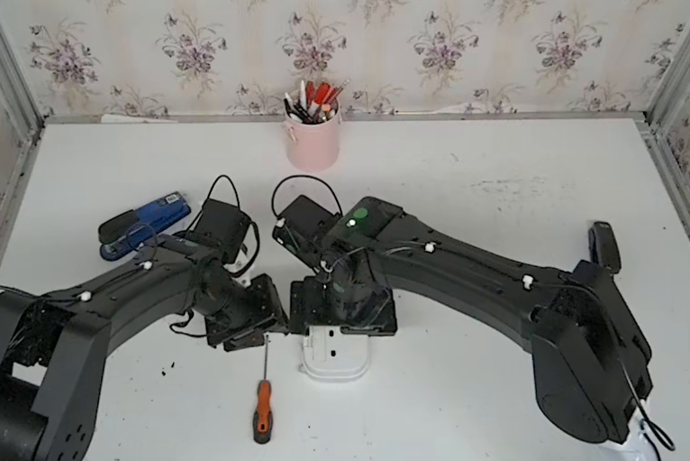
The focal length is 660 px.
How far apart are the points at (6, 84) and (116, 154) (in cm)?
22.2
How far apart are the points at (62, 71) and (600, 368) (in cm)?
101.8
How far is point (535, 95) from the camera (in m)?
1.250
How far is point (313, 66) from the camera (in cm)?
119.0
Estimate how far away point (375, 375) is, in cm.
91.2
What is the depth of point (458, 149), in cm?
120.6
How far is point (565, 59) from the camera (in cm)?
119.3
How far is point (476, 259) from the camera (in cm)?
59.0
